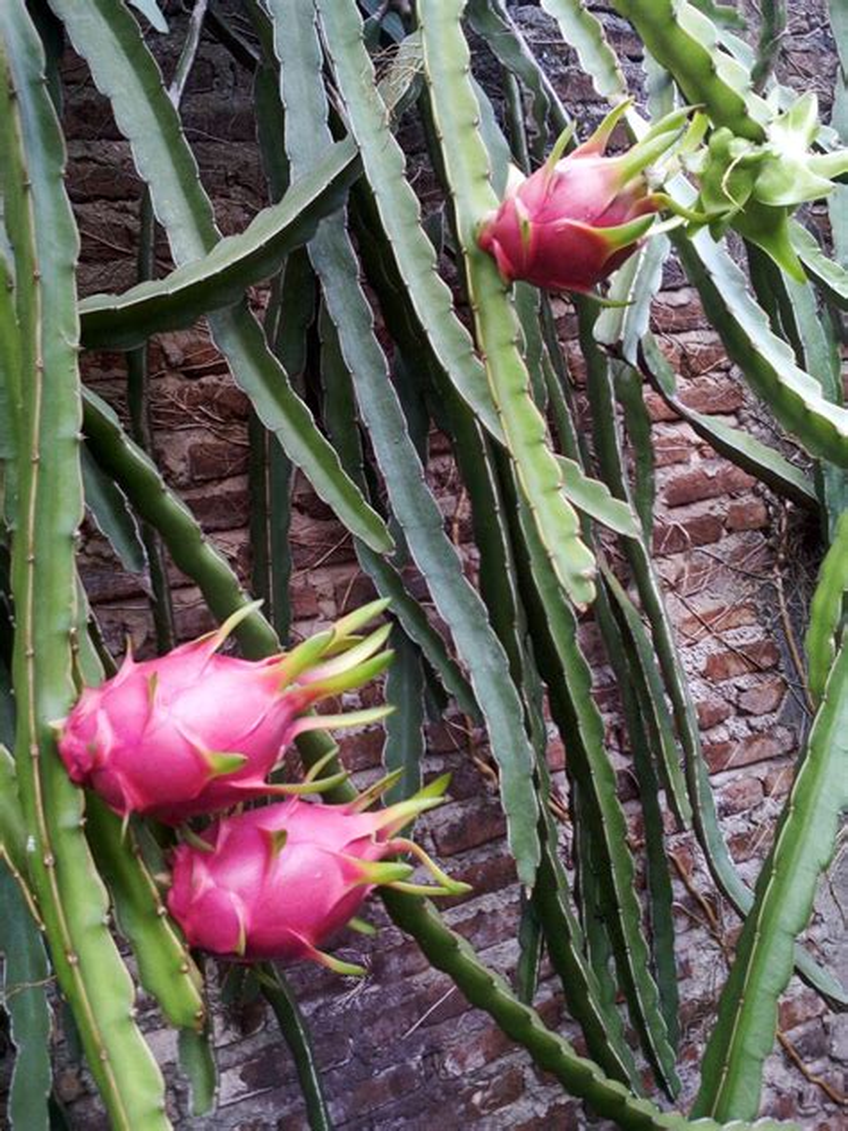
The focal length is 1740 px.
How much does the pink dragon fruit at (213, 720) measure along its longest side, in millimetres? Number only. Answer: 159
Distance of the green cactus segment at (521, 663) from the lens, in millimetres? Number only. Answer: 1196
For my lab report, what is the width of the pink dragon fruit at (213, 720), in millimetres? Number only. Answer: 76
